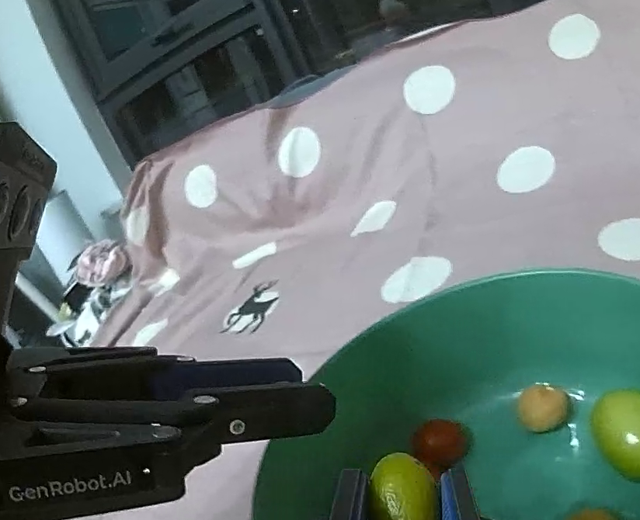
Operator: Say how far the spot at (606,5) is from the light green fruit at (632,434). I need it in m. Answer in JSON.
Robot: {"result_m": 0.538}
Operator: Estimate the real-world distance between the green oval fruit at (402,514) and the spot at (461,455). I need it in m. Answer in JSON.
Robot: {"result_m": 0.153}
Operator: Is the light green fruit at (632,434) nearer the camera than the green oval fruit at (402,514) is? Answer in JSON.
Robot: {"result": false}
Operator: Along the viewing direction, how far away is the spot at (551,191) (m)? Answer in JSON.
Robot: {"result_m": 0.457}
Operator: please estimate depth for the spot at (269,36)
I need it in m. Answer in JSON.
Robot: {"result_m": 1.219}
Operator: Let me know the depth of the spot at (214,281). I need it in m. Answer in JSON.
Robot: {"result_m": 0.686}
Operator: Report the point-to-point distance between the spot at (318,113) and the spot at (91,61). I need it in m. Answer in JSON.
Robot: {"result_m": 1.161}
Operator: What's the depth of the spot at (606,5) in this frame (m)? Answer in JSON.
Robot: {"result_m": 0.458}
